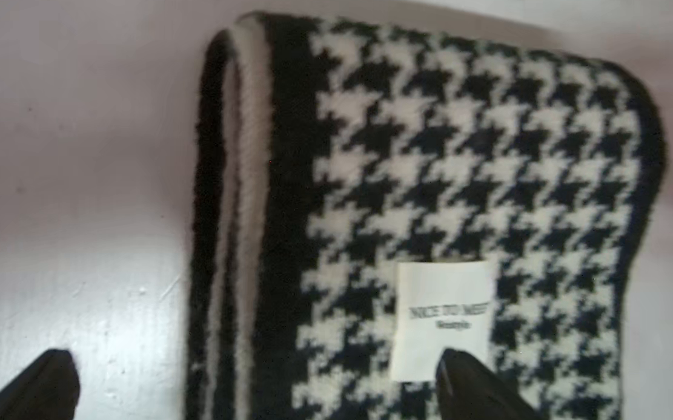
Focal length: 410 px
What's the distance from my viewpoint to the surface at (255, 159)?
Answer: 0.123 meters, roughly.
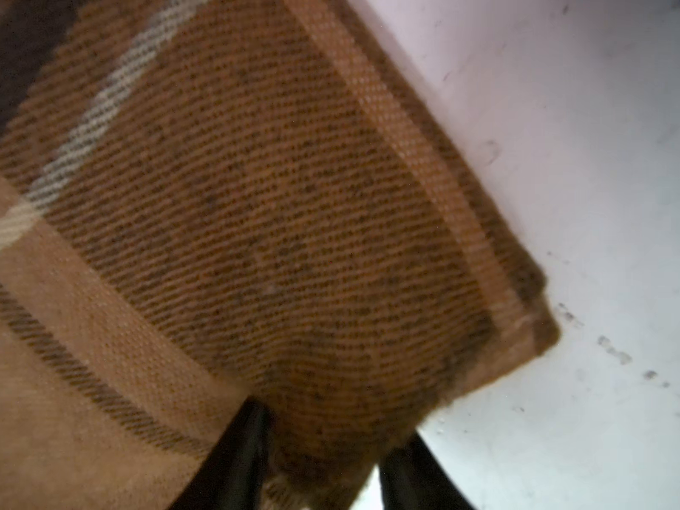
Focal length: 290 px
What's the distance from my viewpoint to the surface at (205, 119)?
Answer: 0.069 meters, roughly.
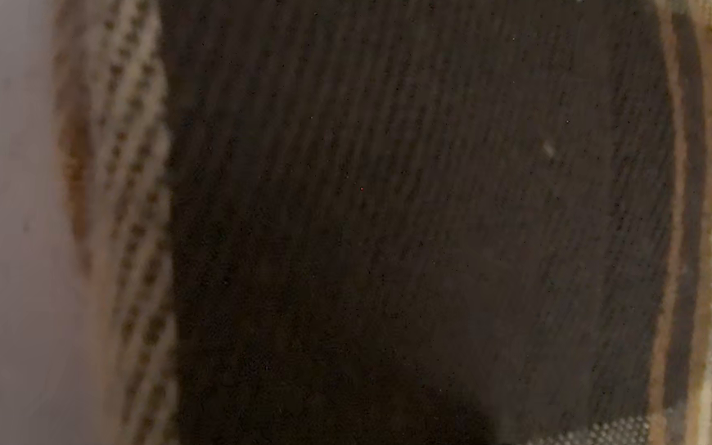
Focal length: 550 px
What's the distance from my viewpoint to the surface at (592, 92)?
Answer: 0.103 meters, roughly.
